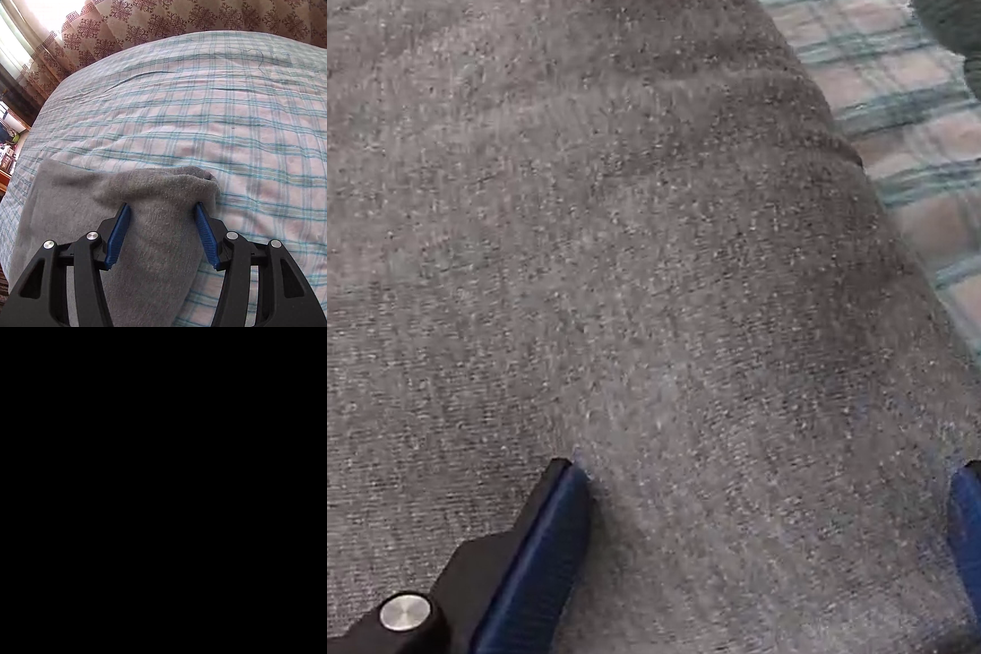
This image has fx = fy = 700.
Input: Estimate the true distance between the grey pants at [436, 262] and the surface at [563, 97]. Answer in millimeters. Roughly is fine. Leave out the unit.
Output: 52
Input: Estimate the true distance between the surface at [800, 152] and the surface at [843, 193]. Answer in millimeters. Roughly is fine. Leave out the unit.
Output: 14
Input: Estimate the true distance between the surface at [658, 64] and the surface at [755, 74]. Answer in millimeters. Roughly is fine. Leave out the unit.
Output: 25
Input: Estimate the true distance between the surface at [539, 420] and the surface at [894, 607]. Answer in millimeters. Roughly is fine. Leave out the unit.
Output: 69
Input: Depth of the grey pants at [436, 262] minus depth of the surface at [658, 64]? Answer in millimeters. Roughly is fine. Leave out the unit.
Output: -30
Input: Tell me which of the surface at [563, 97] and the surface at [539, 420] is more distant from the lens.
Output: surface at [563, 97]
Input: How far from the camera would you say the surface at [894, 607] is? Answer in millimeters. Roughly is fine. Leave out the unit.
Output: 104
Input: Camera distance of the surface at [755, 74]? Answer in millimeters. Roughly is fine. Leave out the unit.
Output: 170
